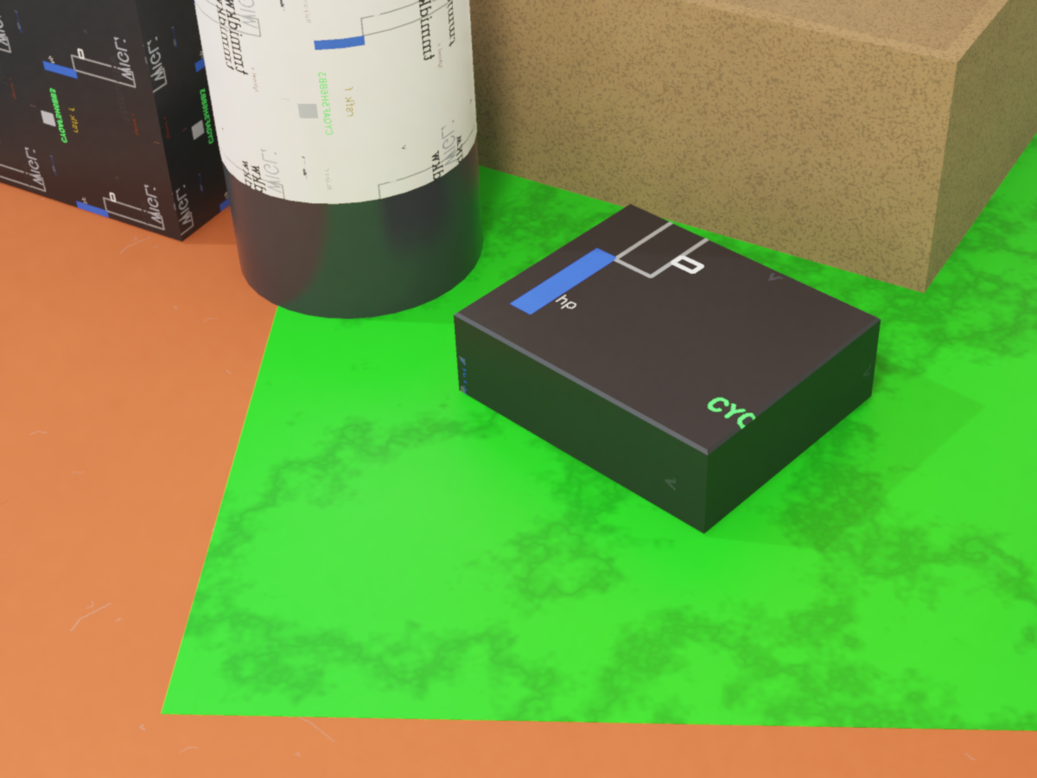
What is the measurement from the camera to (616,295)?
446 mm

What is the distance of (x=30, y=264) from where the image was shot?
0.518m

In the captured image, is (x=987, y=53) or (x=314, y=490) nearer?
(x=314, y=490)

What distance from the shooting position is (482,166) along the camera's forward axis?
1.816 ft

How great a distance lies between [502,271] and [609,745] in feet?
0.603

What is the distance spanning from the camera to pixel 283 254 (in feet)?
1.575

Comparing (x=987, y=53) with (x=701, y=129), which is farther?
(x=701, y=129)

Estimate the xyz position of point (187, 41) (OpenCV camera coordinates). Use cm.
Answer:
(-9.9, -10.4, 49.7)

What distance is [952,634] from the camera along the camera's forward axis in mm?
383

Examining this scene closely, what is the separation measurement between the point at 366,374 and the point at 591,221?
10.0cm

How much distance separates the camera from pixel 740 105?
0.486 m

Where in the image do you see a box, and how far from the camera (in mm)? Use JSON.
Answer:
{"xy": [667, 362], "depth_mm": 422}

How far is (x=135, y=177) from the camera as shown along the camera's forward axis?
51.7 centimetres

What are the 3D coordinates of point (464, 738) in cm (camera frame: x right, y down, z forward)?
(-1.2, 7.7, 36.5)

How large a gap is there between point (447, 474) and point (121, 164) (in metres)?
0.163

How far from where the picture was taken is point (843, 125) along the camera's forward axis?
471mm

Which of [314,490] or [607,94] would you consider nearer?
[314,490]
